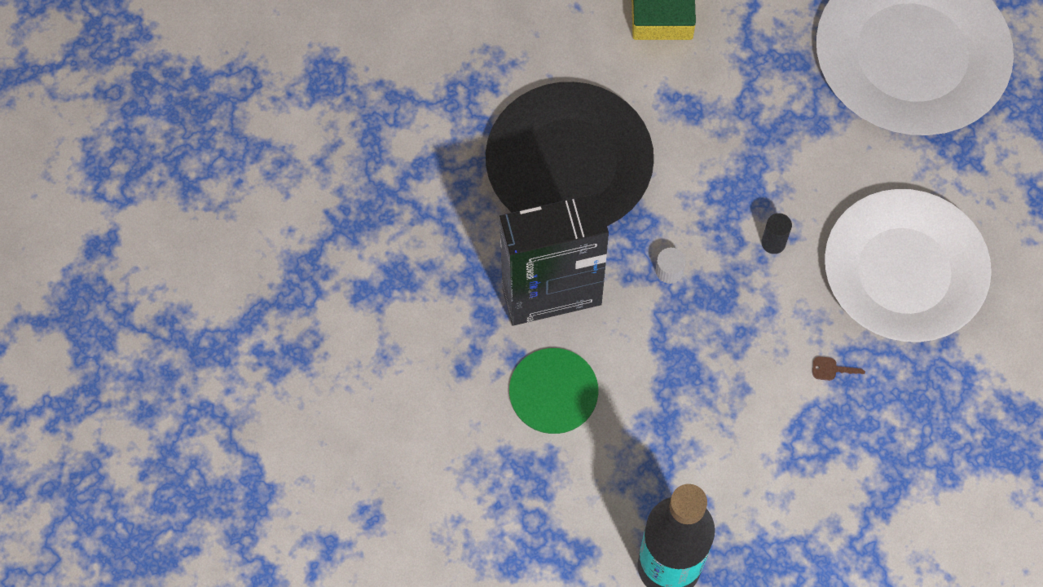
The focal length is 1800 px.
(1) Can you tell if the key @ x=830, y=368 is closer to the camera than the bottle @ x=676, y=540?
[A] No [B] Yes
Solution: A
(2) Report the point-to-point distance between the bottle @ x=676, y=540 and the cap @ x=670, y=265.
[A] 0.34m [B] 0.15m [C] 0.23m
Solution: A
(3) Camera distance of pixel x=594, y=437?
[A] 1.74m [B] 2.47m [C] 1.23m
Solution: A
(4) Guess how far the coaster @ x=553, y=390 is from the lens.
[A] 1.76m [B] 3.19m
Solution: A
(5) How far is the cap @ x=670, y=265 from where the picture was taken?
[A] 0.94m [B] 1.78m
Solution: B
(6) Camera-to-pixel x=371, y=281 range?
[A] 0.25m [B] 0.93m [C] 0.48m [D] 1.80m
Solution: D
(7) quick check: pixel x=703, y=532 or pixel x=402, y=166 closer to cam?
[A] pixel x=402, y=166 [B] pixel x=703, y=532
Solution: B
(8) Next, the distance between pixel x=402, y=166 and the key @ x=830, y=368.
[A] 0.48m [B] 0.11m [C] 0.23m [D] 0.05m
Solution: A
